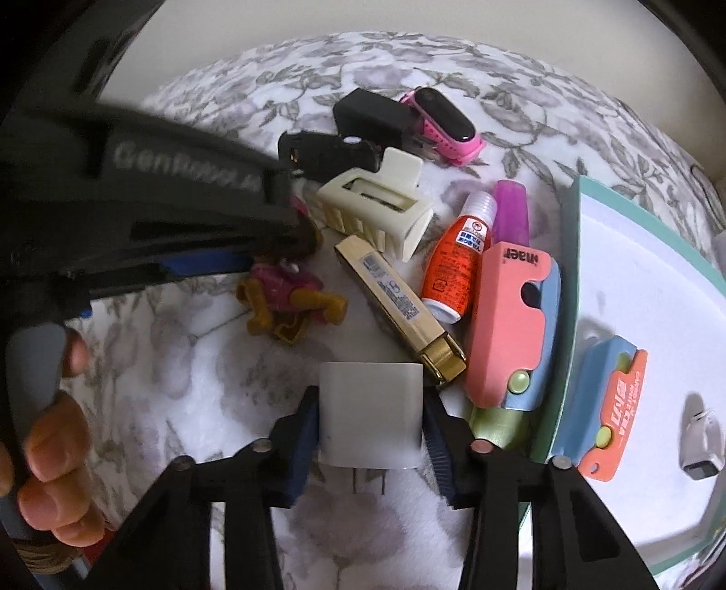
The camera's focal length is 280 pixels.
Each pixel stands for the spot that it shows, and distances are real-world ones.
Measured point to point, the point at <345, 81> and the point at <179, 421> are 321 mm apart.
The point at <179, 421> is at a depth of 135 mm.
The estimated depth of the point at <265, 118> from the camera is 201 mm.
Seen from the camera, the point at <364, 157> lies at a depth of 134 mm.
